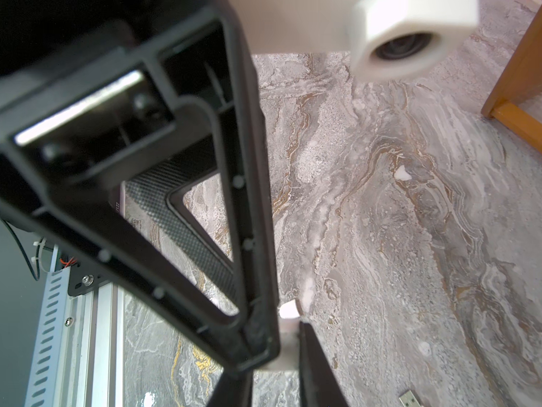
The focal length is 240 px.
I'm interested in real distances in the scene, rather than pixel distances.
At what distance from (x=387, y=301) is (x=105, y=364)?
328 millimetres

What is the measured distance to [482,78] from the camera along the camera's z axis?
0.330 meters

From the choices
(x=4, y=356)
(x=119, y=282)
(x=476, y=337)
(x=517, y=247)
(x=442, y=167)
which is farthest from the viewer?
(x=4, y=356)

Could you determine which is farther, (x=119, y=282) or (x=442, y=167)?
(x=442, y=167)

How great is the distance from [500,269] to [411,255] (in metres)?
0.076

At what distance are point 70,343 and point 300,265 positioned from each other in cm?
30.9

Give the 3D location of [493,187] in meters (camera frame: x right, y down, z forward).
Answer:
(0.246, -0.017, 0.266)

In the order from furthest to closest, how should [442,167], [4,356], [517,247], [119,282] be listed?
[4,356], [442,167], [517,247], [119,282]

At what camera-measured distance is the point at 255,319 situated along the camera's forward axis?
6.7 cm

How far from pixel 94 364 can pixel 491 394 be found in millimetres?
405

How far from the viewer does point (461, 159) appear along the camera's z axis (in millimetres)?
288

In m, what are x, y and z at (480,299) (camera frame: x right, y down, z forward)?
(0.197, 0.084, 0.226)

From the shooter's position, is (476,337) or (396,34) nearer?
(396,34)

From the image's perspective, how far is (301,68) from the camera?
1.429ft

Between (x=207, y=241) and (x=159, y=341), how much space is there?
9.84 inches

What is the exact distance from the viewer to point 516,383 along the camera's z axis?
197 mm

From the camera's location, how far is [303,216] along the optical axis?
309 millimetres

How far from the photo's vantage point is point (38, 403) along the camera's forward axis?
29.0cm

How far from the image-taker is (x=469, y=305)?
22.6cm

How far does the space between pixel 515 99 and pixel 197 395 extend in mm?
477

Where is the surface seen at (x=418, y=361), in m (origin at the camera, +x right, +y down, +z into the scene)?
(0.133, 0.132, 0.219)

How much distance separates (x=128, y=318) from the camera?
310 millimetres
